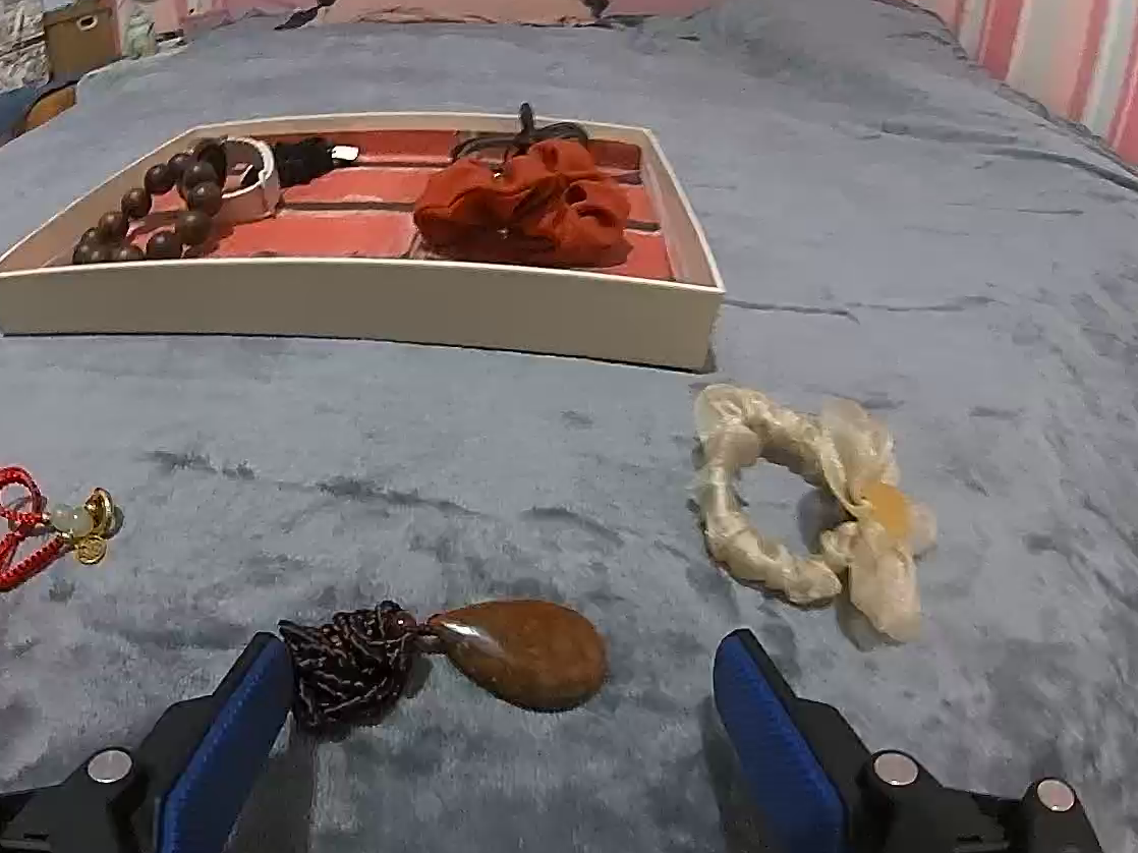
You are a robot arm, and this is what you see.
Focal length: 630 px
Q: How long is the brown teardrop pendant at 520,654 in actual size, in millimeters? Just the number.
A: 37
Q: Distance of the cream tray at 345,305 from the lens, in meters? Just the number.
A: 0.217
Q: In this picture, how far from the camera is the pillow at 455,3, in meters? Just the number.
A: 1.219
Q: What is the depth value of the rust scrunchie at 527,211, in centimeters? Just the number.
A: 25.4
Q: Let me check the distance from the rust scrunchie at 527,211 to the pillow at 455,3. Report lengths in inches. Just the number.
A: 55.9
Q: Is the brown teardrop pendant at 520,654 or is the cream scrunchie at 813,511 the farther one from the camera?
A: cream scrunchie
